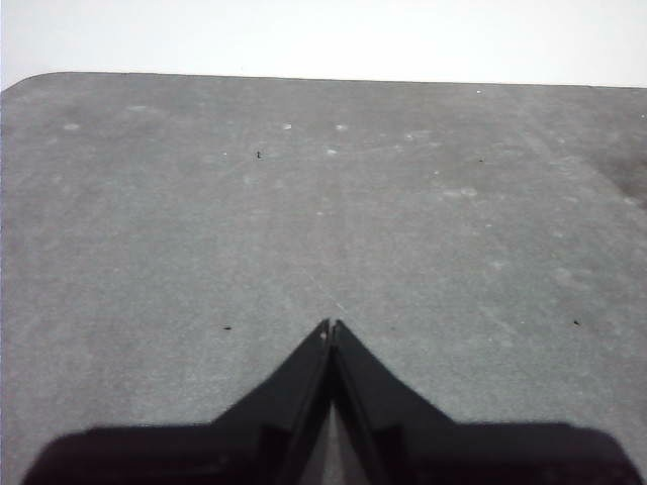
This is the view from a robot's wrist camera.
Depth-wise, the spot at pixel (308, 232) or the spot at pixel (502, 335): which comes first?
=> Of the spot at pixel (308, 232) and the spot at pixel (502, 335), nearest the camera position is the spot at pixel (502, 335).
Along the viewing direction, how far away is the spot at pixel (1, 310)?
=> The spot at pixel (1, 310) lies at roughly 27.6 cm from the camera.
The spot at pixel (33, 67) and the spot at pixel (43, 124): which one is nearer to the camera?
=> Measured from the camera, the closer of the spot at pixel (33, 67) and the spot at pixel (43, 124) is the spot at pixel (43, 124).
Tell me the distance from the viewpoint to the spot at pixel (248, 89).
=> Seen from the camera, the spot at pixel (248, 89) lies at a depth of 63.9 cm.
